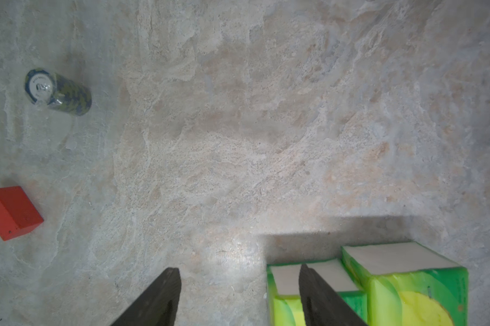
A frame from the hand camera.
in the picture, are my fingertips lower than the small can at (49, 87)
yes
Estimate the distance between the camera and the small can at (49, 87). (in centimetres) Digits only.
19.6
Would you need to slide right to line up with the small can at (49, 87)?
no
